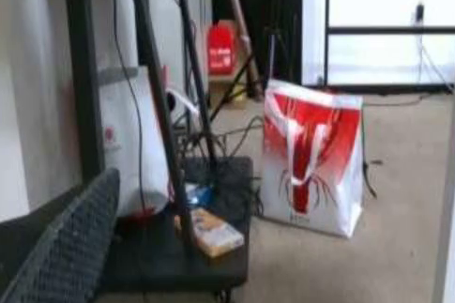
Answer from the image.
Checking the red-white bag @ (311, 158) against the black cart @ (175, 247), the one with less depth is the black cart.
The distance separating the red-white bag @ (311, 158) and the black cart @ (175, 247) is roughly 0.44m.
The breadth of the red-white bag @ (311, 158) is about 0.31m.
